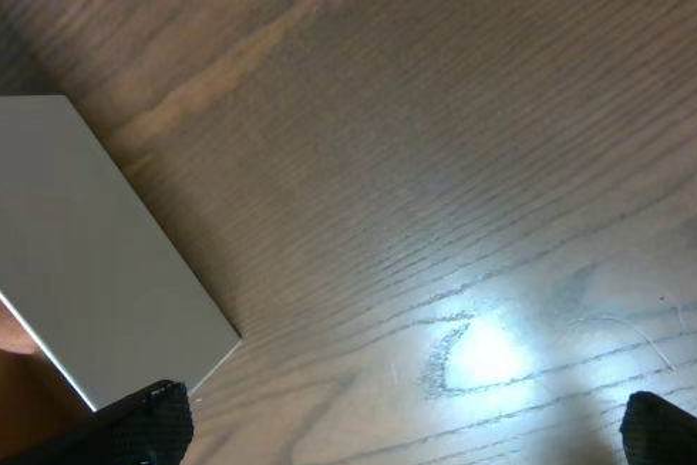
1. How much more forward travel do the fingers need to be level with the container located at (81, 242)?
5.7 inches
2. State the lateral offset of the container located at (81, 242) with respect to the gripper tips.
Left: 6.5 inches
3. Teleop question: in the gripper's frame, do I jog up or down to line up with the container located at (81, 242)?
Down
